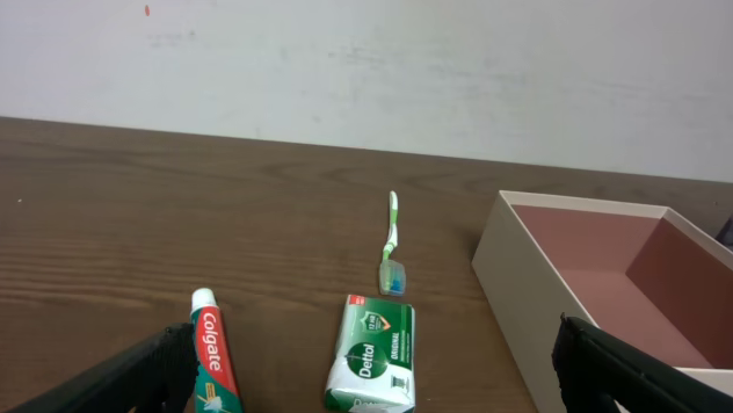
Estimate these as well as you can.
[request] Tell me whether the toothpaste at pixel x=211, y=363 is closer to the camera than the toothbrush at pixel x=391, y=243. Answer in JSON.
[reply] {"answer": true}
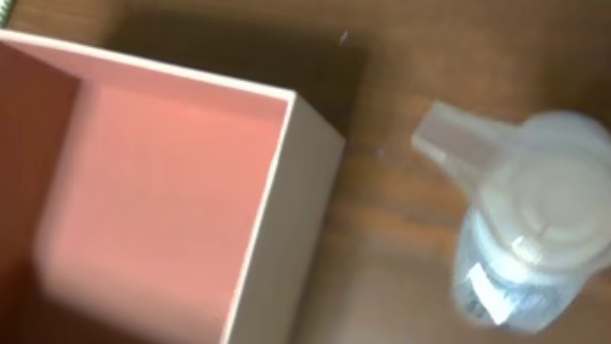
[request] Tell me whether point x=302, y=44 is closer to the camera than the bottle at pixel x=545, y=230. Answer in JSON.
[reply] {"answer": false}
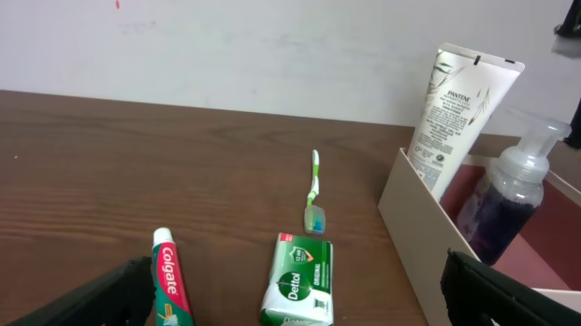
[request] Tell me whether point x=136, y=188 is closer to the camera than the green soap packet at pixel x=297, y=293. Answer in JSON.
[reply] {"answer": false}
